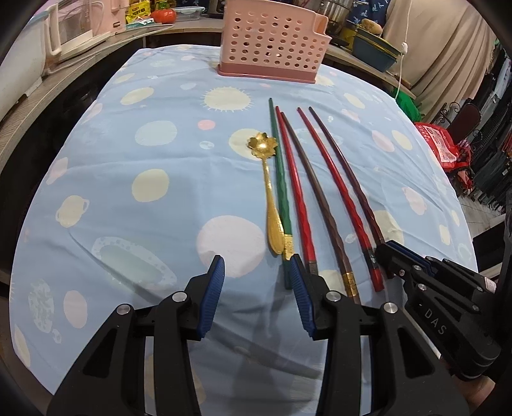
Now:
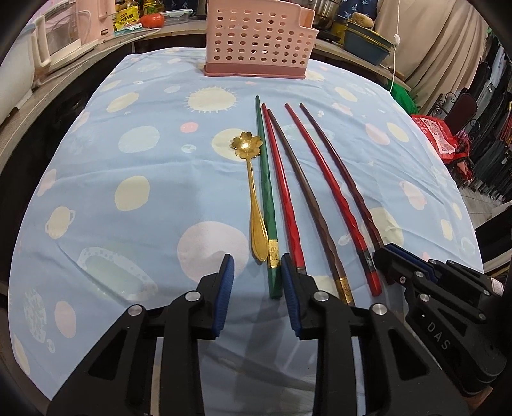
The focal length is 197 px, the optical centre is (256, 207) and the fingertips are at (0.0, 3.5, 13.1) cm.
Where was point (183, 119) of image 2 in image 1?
[200, 116]
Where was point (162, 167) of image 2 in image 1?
[180, 162]
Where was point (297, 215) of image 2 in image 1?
[309, 213]
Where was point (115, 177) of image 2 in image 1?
[132, 169]
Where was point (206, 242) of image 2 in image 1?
[225, 235]
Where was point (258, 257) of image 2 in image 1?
[275, 250]
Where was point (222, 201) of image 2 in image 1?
[240, 197]
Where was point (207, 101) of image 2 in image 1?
[223, 101]
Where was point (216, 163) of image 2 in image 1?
[234, 161]
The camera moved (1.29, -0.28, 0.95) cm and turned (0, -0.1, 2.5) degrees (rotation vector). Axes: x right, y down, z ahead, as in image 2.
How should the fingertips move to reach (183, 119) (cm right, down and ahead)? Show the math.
Match in image 1: (200, 116)
Lens distortion: too large to triangulate
Depth ≈ 19.5 cm
Right of the camera ≈ -8.1 cm
Down from the camera ≈ -9.9 cm
Offset = (right, down, depth) − fingertips = (-8.1, -9.9, 19.5) − (0.0, 3.5, 13.1) = (-8.1, -13.4, 6.4) cm
If I closed now, would that point be between the fingertips? no
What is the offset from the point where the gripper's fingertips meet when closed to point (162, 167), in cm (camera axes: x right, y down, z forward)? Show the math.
Match in image 1: (180, 162)
Lens distortion: too large to triangulate
Depth ≈ 15.7 cm
Right of the camera ≈ -8.3 cm
Down from the camera ≈ -3.5 cm
Offset = (right, down, depth) − fingertips = (-8.3, -3.5, 15.7) − (0.0, 3.5, 13.1) = (-8.3, -7.0, 2.6) cm
If I closed now, would that point be between the fingertips? no
